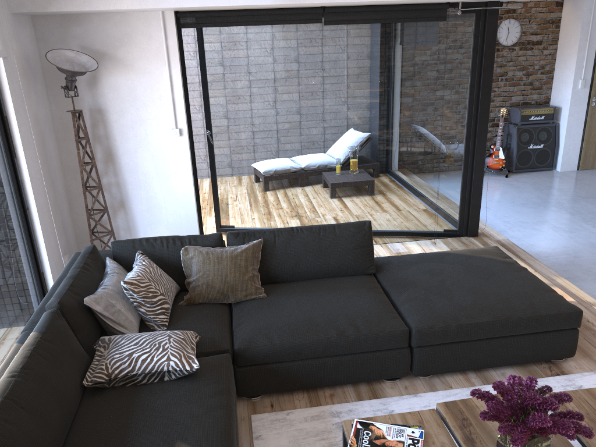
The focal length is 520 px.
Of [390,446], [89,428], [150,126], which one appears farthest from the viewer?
[150,126]

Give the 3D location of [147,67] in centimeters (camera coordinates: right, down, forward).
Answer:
(-113, -123, 387)

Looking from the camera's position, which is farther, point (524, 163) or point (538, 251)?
point (524, 163)

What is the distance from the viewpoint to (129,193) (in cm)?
419

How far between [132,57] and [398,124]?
2.32 meters

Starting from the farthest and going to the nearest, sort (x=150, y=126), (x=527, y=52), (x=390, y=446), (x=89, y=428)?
(x=527, y=52) > (x=150, y=126) > (x=89, y=428) > (x=390, y=446)

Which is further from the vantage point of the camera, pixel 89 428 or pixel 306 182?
pixel 306 182

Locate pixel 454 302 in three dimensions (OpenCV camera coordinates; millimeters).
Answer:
(905, 411, 2989)

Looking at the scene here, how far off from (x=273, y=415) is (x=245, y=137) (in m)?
2.93

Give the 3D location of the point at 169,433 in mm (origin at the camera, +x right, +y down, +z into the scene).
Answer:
(-512, 808, 2060)

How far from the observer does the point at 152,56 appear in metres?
3.85

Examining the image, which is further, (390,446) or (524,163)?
(524,163)

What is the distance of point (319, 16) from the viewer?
13.1 feet

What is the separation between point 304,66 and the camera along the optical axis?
15.1 feet

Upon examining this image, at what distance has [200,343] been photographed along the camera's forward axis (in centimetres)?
270

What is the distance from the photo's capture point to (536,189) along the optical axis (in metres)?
6.93

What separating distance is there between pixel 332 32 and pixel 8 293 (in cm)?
323

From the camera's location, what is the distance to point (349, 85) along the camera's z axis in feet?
15.1

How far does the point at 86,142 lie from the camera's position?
3.76 metres

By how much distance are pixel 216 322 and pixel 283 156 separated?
2.41 metres

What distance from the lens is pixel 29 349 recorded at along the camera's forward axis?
6.98ft

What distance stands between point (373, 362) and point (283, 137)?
266 centimetres

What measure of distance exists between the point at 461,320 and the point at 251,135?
283 cm
